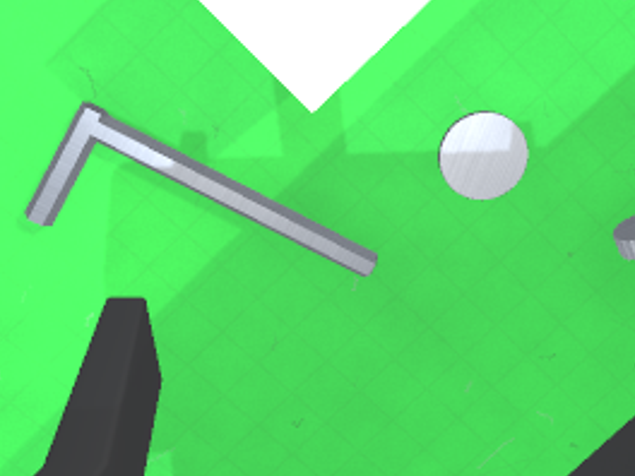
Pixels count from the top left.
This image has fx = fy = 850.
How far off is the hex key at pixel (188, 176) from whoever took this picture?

~202 millimetres

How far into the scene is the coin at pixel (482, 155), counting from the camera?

~208 millimetres

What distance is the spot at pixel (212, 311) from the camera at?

~220 millimetres

